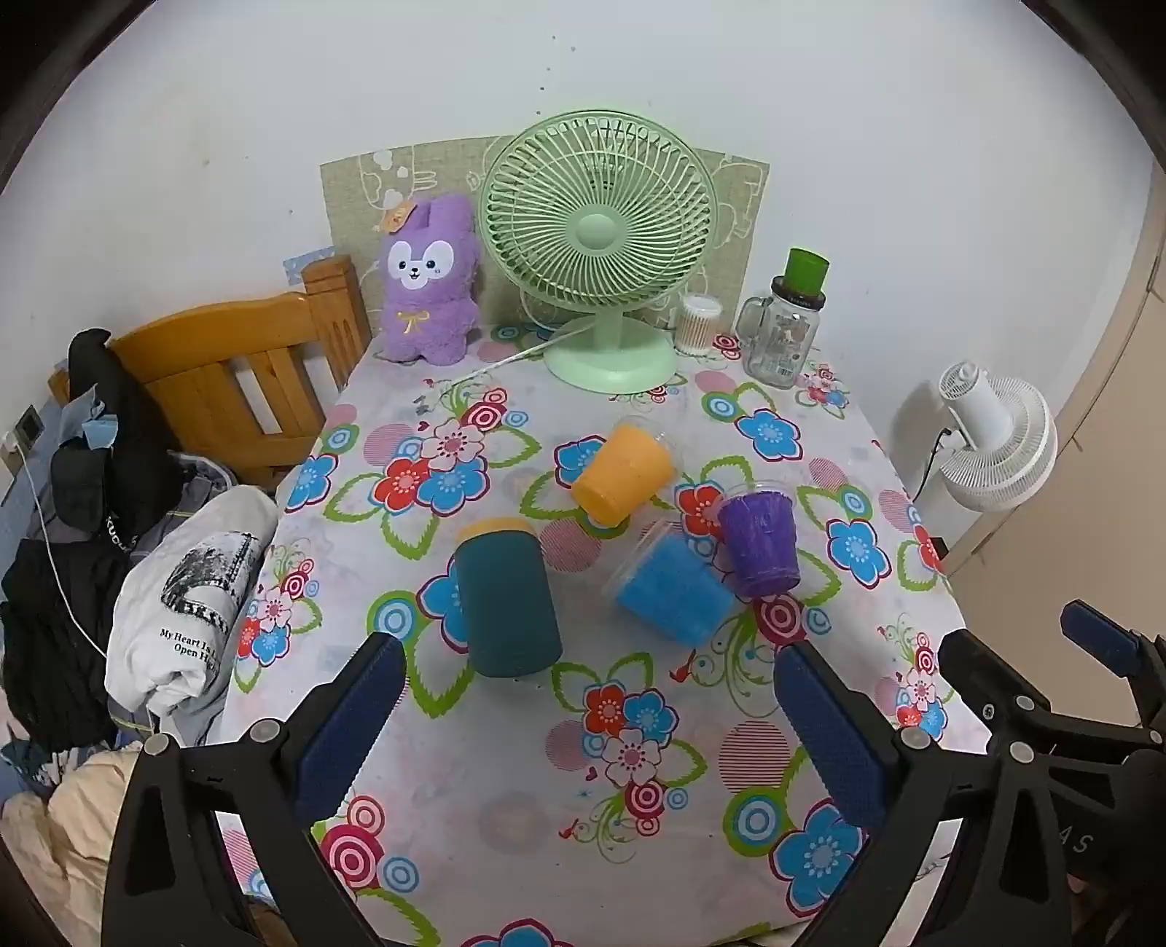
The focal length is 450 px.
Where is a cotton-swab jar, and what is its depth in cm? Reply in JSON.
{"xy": [699, 325], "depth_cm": 56.1}
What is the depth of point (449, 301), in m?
0.503
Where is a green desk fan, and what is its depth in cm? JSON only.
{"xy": [598, 241], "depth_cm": 34.3}
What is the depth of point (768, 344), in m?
0.521
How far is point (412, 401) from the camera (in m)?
0.510
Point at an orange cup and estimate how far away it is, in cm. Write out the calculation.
Location: (622, 474)
Opposite edges: (592, 521), (656, 438)
Size in pixels = sqrt((656 - 592)^2 + (521 - 438)^2) = 105 px
True size ≈ 9.2 cm
Distance from the camera = focal length * true size / size in pixels = 450 * 9.2 / 105 = 39.4 cm
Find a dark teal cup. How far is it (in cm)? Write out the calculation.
Location: (507, 599)
Opposite edges: (491, 532), (520, 677)
Size in pixels = sqrt((520 - 491)^2 + (677 - 532)^2) = 148 px
True size ≈ 10.7 cm
Distance from the camera = focal length * true size / size in pixels = 450 * 10.7 / 148 = 32.5 cm
